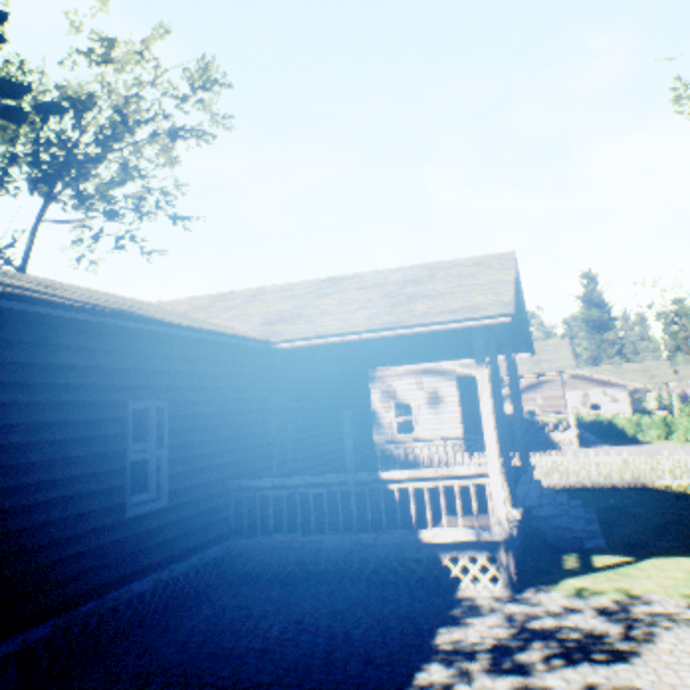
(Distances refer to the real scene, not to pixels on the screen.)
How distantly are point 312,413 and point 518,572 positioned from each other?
21.8ft

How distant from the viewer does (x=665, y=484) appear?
71.3 ft

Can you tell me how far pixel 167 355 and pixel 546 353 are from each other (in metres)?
33.4

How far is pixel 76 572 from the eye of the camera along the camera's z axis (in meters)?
8.67

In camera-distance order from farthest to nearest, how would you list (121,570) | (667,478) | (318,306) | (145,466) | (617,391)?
1. (617,391)
2. (667,478)
3. (318,306)
4. (145,466)
5. (121,570)

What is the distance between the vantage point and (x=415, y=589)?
1095cm

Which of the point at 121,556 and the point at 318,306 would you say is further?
the point at 318,306

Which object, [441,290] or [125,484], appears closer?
[125,484]

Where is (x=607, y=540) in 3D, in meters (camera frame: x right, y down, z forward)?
(5.63, 4.04, 14.23)

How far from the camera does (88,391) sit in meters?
8.98

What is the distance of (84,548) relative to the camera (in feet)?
28.9

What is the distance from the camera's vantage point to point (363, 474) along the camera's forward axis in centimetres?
1167

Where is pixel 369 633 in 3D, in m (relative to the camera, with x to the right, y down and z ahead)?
(0.35, 3.68, 9.08)

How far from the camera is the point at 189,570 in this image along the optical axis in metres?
11.3

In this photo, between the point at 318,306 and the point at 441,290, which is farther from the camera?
the point at 318,306

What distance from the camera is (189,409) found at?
1136cm

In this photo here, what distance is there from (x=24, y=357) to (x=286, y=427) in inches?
319

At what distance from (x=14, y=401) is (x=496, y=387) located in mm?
9007

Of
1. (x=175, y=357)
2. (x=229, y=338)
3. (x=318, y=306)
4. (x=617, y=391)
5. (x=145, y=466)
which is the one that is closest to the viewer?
(x=229, y=338)

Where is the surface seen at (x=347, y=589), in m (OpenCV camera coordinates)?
(0.07, 3.80, 10.99)

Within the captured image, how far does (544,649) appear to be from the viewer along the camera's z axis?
8.48 m

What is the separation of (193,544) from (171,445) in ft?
5.64

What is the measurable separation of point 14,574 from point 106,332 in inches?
120
